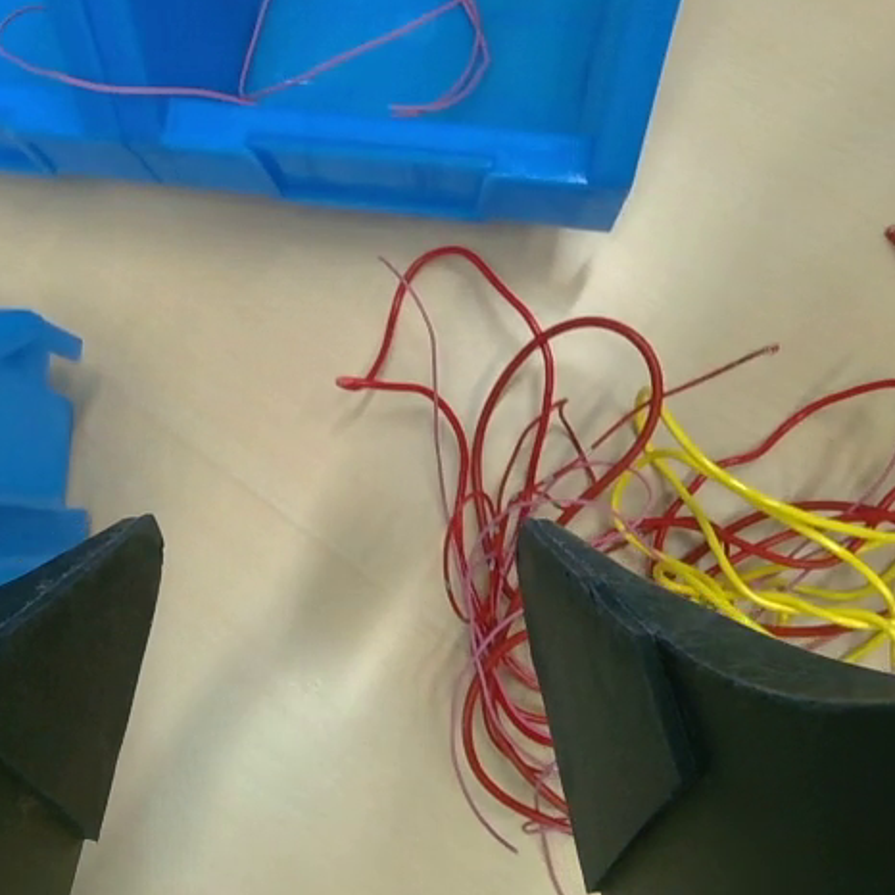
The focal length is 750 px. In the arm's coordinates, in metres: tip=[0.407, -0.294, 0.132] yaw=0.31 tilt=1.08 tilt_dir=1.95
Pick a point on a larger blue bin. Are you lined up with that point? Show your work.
Larger blue bin: at (556, 118)
Where the gripper would land if it went straight down: (395, 556)
Error right in the image: about 0.062 m
Error up in the image: about 0.153 m
Image right, in the arm's axes = (cos(yaw), sin(yaw)) = (cos(0.31), sin(0.31)) = (0.952, 0.305)
Image up, in the arm's axes = (-sin(yaw), cos(yaw)) = (-0.305, 0.952)
Move = error right * image right + error up * image up = 0.062 * (0.952, 0.305) + 0.153 * (-0.305, 0.952) = (0.012, 0.165) m
Target = tip + move = (0.407, -0.294) + (0.012, 0.165) = (0.419, -0.129) m
Distance to move = sqrt(0.012^2 + 0.165^2) = 0.165 m
Lined up (within 0.02 m)? 0.165 >= 0.02, so no
